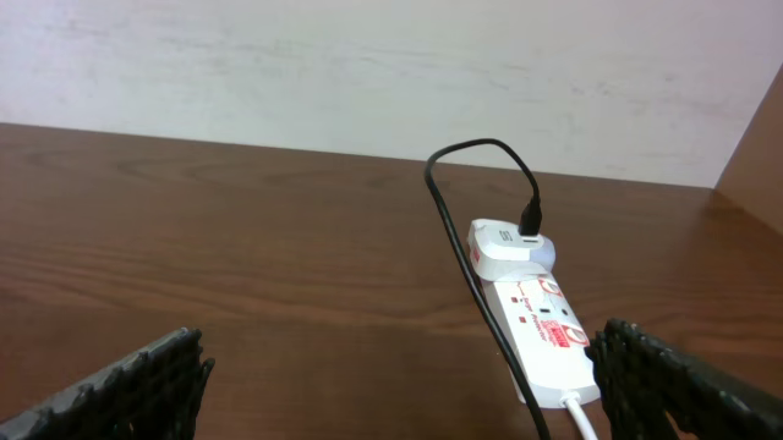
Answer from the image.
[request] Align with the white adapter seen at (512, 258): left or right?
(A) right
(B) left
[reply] A
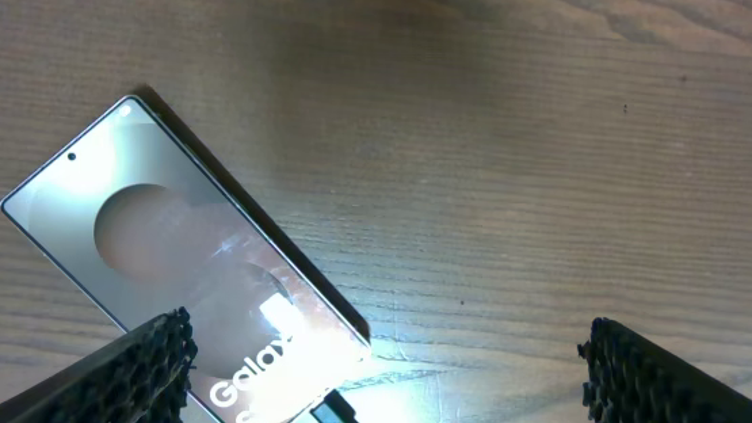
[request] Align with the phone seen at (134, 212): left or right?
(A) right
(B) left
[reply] B
